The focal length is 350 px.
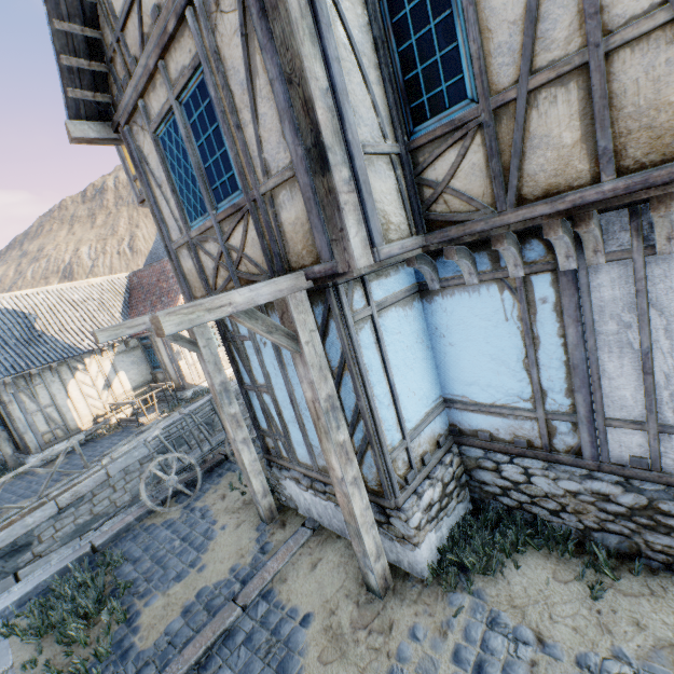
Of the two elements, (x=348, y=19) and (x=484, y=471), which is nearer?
(x=348, y=19)

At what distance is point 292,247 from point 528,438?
382 cm

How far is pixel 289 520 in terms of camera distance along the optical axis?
20.1 ft

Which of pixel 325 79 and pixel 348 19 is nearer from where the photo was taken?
pixel 325 79

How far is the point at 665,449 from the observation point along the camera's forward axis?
3.49 m

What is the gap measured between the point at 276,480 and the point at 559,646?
14.9 feet

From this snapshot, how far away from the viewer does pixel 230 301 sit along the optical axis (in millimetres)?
3025

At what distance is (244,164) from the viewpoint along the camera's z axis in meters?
3.73

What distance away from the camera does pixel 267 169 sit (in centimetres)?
351

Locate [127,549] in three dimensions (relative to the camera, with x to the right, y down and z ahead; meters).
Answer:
(-4.01, 4.08, 6.63)

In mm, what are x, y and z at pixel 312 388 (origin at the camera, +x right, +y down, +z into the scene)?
(-267, 561, 3714)

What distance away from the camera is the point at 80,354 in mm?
13927

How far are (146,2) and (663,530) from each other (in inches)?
318

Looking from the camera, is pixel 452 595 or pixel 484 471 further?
pixel 484 471

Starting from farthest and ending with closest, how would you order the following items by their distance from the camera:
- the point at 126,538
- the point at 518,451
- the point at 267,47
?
the point at 126,538 > the point at 518,451 > the point at 267,47

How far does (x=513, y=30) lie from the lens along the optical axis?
2742 millimetres

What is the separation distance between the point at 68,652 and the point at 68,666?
17 cm

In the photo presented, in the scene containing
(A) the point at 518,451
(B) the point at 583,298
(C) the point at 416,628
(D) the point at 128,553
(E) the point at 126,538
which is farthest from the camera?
(E) the point at 126,538

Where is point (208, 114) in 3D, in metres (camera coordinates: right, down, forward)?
(-1.42, -2.46, 3.85)

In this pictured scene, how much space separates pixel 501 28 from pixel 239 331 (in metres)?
4.63

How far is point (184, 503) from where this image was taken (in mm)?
7489

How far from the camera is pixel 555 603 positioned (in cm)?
370

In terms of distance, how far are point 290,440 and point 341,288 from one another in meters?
3.01
